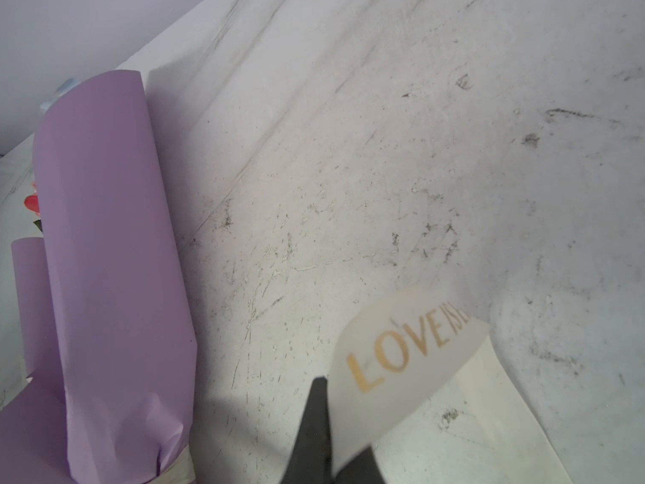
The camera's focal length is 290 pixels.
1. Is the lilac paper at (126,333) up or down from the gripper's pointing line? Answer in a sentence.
It's down in the gripper's frame.
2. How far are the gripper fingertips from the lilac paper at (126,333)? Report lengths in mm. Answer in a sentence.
Distance is 156 millimeters.
